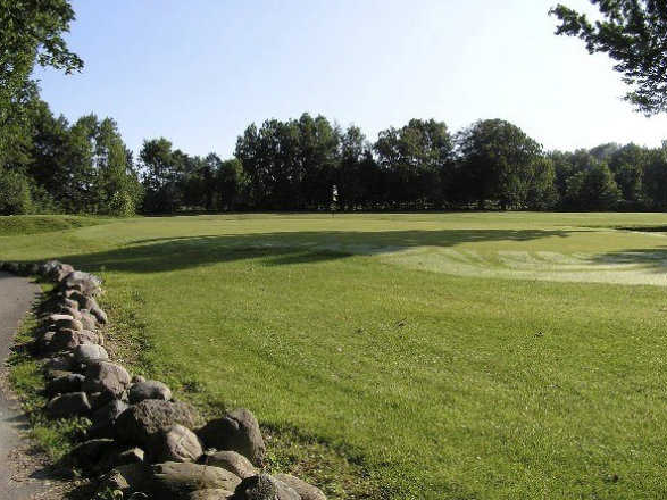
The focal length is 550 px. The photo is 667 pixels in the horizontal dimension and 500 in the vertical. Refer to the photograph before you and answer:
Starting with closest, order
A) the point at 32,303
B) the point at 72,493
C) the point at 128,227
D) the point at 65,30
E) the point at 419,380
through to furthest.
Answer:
the point at 72,493, the point at 419,380, the point at 32,303, the point at 65,30, the point at 128,227

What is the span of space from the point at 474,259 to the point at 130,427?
16040mm

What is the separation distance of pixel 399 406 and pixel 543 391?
1.99m

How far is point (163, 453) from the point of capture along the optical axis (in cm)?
489

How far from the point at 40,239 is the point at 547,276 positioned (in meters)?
26.4

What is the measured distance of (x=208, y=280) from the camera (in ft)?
52.6

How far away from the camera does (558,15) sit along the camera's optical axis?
117 feet

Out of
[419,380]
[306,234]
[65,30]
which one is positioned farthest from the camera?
[306,234]

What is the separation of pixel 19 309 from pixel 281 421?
30.9 feet

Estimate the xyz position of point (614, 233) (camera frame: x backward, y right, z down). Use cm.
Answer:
(-3046, 1559, -92)

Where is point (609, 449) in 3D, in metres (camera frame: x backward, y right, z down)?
(-5.48, 2.76, 1.99)

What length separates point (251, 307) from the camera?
12.3m

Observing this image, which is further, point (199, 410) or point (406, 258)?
point (406, 258)

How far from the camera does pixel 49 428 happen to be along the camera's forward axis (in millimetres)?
6015

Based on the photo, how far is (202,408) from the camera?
6.77 metres

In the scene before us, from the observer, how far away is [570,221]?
156 ft

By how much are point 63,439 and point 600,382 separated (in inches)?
264

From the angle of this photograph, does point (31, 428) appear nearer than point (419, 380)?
Yes

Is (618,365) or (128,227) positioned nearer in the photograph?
(618,365)

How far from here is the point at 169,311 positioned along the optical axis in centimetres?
1208

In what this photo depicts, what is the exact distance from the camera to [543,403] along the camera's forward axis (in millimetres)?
6697

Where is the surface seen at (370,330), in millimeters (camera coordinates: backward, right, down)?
(-10340, 708, 1513)

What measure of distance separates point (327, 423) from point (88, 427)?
2.64m
